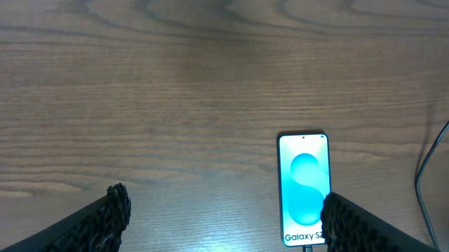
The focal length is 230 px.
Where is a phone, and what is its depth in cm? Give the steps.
Position in the image: (303, 145)
Edge pixels: (279, 189), (330, 187)
Apparent size = sqrt((330 - 279)^2 + (189 - 187)^2) = 51 px
Actual size: about 7.5 cm
Depth = focal length * actual size / apparent size = 230 * 7.5 / 51 = 33.8 cm
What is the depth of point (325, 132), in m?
0.340
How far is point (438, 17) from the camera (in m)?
0.375
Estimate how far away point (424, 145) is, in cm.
35.7
